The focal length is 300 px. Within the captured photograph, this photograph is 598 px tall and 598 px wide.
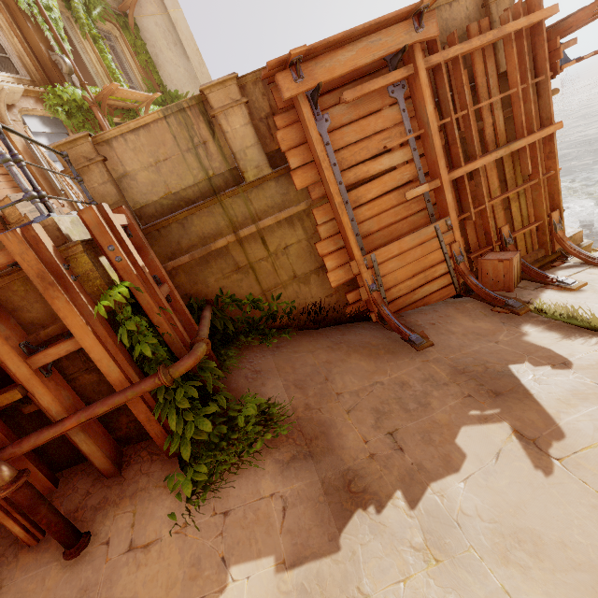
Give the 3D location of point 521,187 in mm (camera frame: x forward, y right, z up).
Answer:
(6008, 4478, 2244)

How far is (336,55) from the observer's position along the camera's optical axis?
4375 millimetres

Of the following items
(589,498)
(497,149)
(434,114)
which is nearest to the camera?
(589,498)

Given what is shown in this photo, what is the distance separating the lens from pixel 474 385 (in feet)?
12.3

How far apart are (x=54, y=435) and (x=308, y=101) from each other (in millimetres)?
5657

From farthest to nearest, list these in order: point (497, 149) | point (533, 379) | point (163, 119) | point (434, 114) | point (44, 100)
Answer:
point (44, 100)
point (497, 149)
point (434, 114)
point (163, 119)
point (533, 379)

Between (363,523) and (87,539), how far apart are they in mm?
2768

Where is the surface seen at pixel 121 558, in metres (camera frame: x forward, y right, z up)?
(2.84, -1.68, -2.46)

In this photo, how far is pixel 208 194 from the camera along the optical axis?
508 centimetres

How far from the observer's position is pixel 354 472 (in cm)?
315

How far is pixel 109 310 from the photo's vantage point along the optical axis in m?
3.24

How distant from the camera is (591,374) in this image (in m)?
3.38

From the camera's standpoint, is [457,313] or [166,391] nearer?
[166,391]

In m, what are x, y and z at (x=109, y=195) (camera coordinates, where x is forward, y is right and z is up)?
(4.66, -2.95, 1.61)

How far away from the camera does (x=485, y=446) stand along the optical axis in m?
3.05

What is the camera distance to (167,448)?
358cm

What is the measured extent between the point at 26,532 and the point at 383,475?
3.67 meters

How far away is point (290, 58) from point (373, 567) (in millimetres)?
5689

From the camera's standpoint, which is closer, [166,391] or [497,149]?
[166,391]

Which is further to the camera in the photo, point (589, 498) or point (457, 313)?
point (457, 313)

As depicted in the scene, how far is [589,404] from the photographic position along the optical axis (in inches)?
121

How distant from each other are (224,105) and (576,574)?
6.37 m

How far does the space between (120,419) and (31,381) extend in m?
1.04
